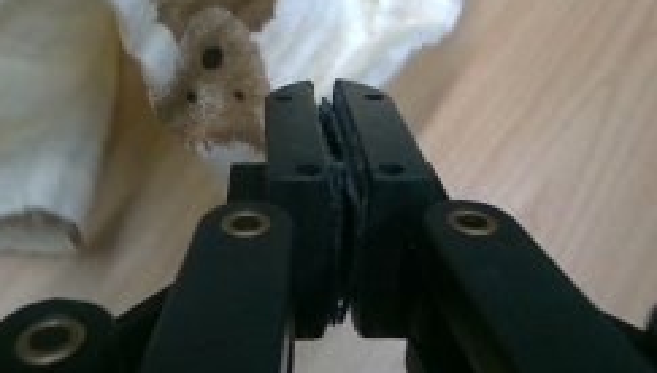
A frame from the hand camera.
Between the surface at (168,182) and the surface at (363,195), the one that comes first in depth is the surface at (363,195).
The distance from the camera to the surface at (433,114) is 15.9 cm.
The range from the camera to the surface at (631,241) is 16.2 cm.
